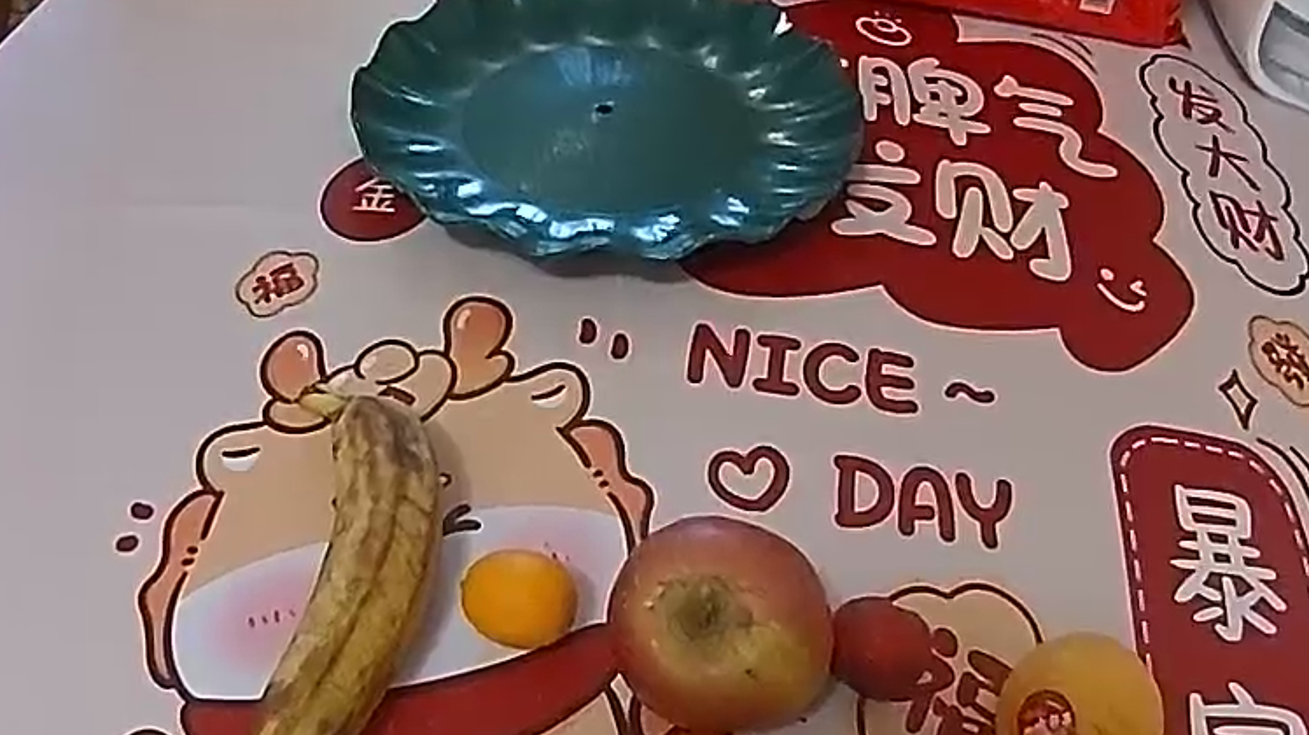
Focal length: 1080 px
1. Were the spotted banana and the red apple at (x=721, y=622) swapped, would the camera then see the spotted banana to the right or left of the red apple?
Right.
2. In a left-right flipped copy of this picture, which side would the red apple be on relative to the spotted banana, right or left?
Left.
